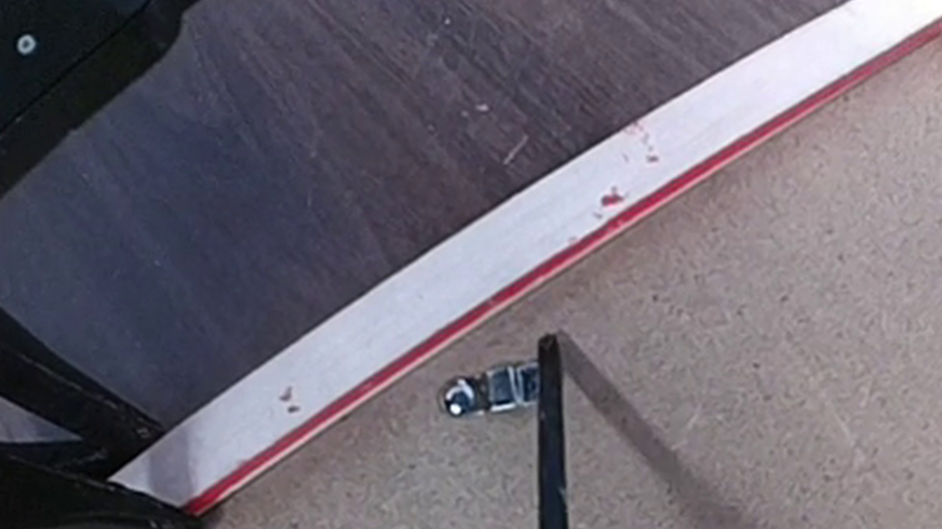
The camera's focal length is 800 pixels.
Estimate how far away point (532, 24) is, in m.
0.190
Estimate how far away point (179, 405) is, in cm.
17.5
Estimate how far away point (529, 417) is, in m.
0.155
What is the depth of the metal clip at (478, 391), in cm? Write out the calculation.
True span ~ 1.9 cm
Opposite edges: (443, 398), (536, 382)
Apparent span = sqrt((536 - 443)**2 + (398 - 382)**2) = 94 px
Depth = focal length * true span / apparent span = 800 * 1.9 / 94 = 16.2 cm
